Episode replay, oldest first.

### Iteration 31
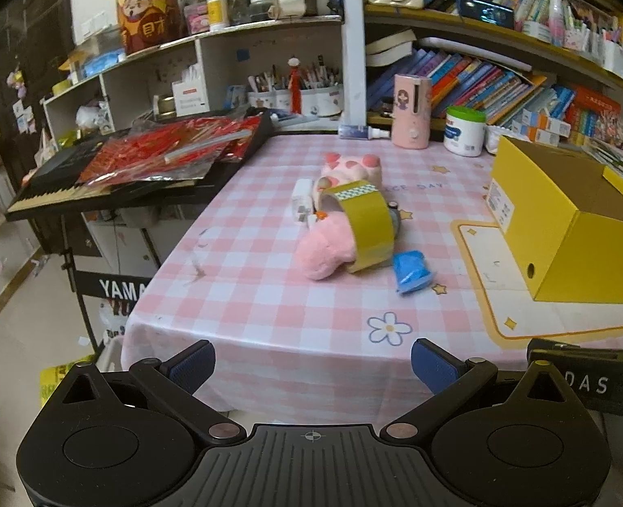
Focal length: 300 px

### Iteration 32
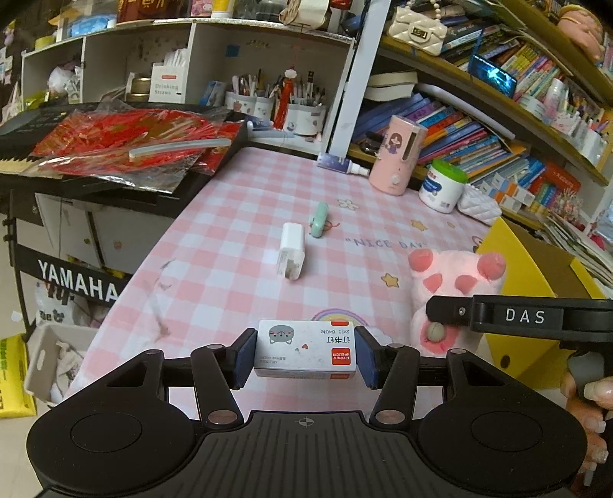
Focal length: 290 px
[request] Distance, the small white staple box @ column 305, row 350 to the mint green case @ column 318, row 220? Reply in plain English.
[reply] About 28.0 cm, straight-line.
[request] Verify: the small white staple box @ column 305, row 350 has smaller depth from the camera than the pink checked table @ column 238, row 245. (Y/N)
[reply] Y
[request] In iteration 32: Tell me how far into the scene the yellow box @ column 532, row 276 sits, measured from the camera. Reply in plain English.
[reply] I'd say 26.5 cm.
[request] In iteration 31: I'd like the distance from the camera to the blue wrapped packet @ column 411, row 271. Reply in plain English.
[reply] Roughly 29.1 cm.
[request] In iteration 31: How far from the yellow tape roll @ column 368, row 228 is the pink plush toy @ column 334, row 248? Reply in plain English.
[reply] Best guess: 4.0 cm.
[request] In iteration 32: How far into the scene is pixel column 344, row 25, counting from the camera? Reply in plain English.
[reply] 49.5 cm or so.
